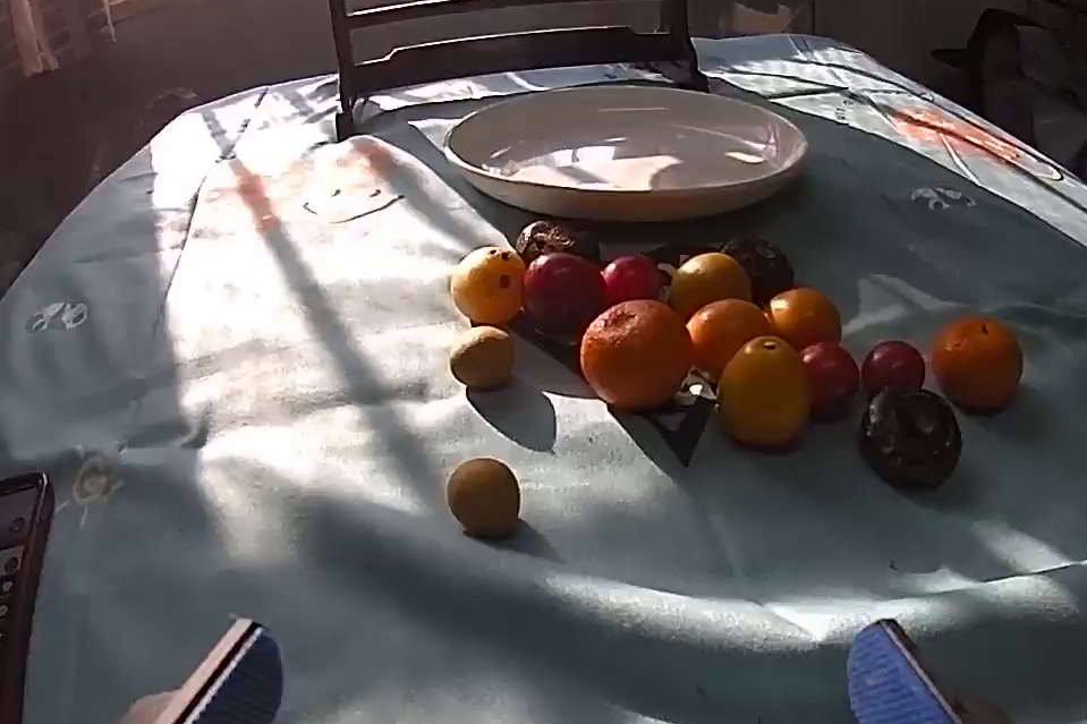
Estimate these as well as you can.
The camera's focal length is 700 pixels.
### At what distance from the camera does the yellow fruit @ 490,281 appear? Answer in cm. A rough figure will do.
Somewhere near 33 cm.

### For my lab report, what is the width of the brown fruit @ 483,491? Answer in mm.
Maybe 25 mm.

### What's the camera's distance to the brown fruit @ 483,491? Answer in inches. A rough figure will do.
Looks like 9 in.

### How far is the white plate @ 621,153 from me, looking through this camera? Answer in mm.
Somewhere near 497 mm.

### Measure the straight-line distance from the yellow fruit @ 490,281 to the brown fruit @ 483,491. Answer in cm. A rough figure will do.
About 13 cm apart.

